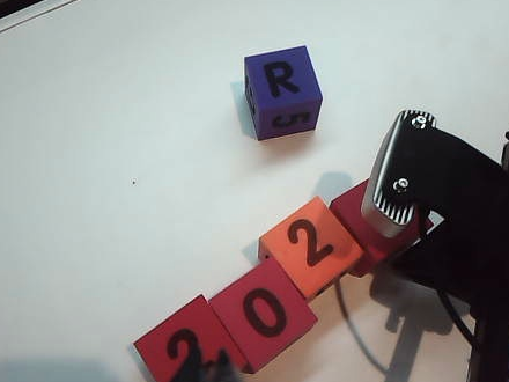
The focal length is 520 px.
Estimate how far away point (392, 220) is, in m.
0.268
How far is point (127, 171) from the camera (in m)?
0.423
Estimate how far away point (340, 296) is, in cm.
38.5
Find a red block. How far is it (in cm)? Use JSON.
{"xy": [162, 349], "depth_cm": 32.2}
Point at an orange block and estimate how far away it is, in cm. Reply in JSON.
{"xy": [311, 244], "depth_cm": 34.9}
